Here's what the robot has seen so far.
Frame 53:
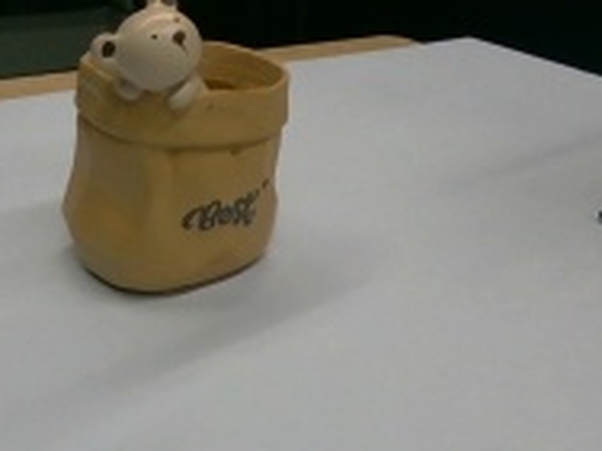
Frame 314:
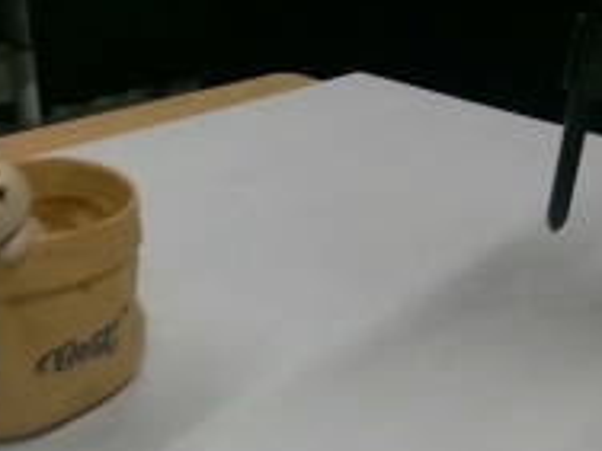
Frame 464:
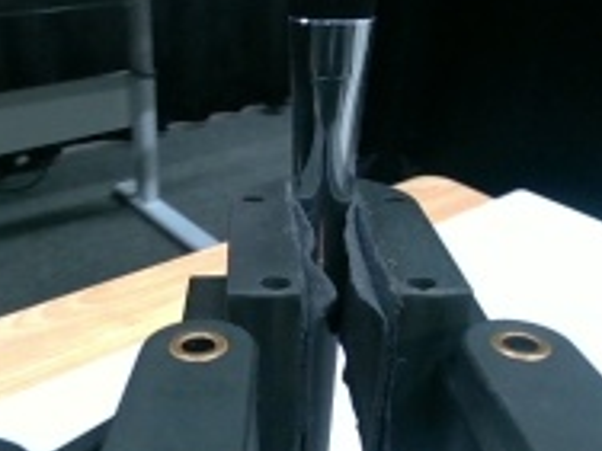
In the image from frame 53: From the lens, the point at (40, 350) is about 22.4 cm away.
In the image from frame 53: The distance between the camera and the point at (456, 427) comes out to 21.8 cm.
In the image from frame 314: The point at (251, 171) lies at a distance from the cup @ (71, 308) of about 27.0 cm.
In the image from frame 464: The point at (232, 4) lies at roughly 245.7 cm from the camera.
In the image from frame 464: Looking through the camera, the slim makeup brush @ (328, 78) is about 10.1 cm away.
